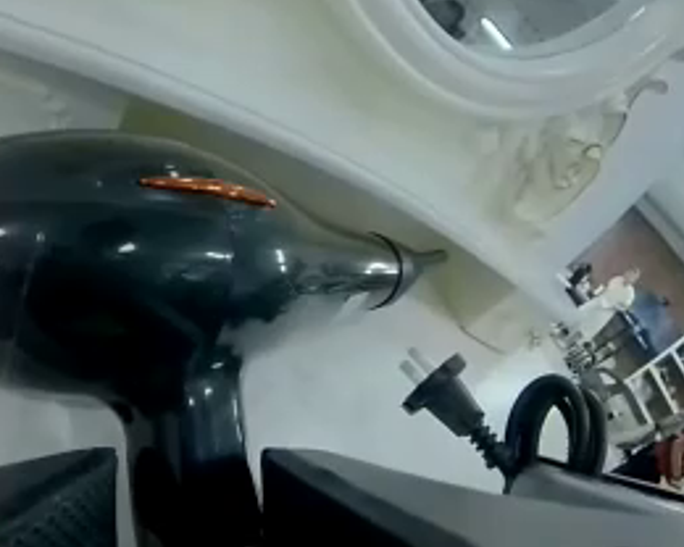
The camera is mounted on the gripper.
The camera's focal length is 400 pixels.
(1) Can you estimate how far pixel (61,67) is from pixel (322,351)?
A: 10 cm
B: 20 cm
Solution: B
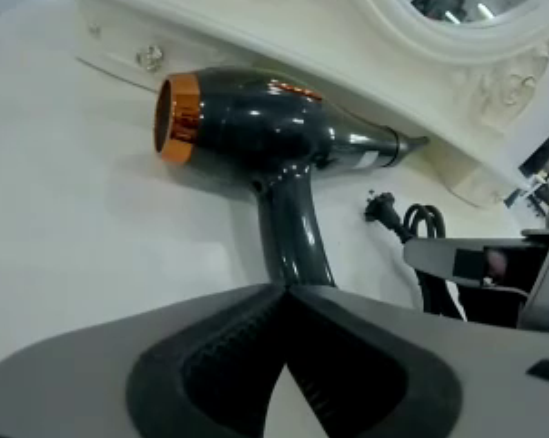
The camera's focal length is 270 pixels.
(2) Can you estimate how far pixel (469,273) is from pixel (113,168)?
A: 3 cm
B: 7 cm
C: 13 cm
D: 25 cm
Solution: D
